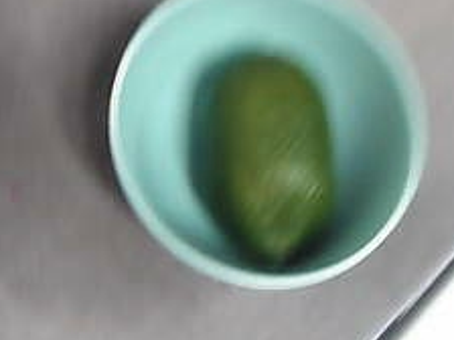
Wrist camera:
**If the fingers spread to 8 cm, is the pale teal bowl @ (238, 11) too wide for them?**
Yep

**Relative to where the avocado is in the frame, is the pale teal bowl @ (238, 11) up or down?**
Up

